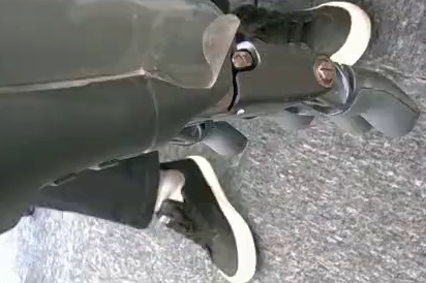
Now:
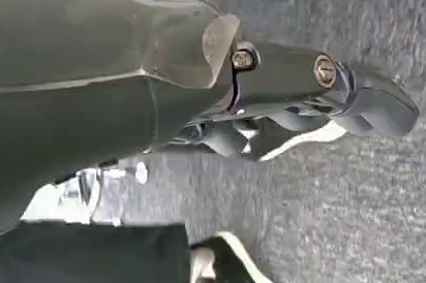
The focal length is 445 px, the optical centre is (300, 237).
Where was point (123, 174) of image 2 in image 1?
hidden
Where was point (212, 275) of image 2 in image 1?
[180, 199]
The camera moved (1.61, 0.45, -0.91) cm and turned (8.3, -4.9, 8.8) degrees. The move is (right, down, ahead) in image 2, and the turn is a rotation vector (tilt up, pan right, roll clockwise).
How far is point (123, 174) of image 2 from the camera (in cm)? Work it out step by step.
In image 1: hidden, so can't triangulate
Depth by eye ~ 116.0 cm
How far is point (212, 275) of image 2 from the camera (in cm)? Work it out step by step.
In image 1: (180, 199)
Lens distortion: small
With the camera's turn undone = (180, 199) rotated by (-8.3, 4.9, -8.8) degrees = (220, 279)
Disparity in x = 220 - 212 = 8 px, too small to triangulate
Depth by eye ~ 81.6 cm
